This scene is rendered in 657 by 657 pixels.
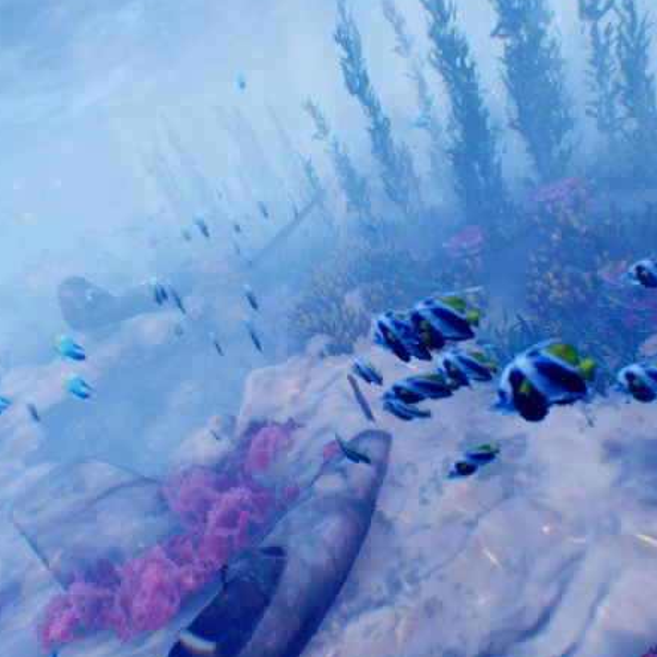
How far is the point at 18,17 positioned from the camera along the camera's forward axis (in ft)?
61.4

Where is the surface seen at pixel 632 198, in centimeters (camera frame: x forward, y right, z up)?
(1052, 693, 295)

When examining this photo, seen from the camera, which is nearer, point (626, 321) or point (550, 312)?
point (626, 321)

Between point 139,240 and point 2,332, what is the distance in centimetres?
2263

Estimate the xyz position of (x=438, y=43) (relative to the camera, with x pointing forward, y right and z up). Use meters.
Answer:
(10.09, 2.40, 6.14)

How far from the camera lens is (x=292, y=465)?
8.73 m

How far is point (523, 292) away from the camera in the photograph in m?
9.97

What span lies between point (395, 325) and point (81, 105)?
1663 inches

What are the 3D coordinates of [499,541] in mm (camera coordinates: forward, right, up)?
(5805, 2110, -2607)

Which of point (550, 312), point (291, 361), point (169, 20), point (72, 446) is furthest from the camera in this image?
point (169, 20)

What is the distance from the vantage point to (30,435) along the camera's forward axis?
54.3 ft

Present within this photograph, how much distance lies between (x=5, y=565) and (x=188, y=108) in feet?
212

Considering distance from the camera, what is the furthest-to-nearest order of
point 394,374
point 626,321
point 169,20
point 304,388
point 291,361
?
point 169,20 > point 291,361 > point 304,388 > point 394,374 > point 626,321

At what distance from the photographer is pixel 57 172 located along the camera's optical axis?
72.5 m

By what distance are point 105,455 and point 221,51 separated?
1349 inches

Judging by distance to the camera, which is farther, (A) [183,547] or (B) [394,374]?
(B) [394,374]

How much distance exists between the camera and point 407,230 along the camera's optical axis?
51.9 ft

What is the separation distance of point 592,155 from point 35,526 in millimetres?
17227

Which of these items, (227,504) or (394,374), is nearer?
(227,504)

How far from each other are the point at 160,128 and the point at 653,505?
266ft

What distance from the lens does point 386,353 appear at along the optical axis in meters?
10.5

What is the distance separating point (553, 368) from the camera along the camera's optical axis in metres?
3.01

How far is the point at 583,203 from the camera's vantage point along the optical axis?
10283 millimetres
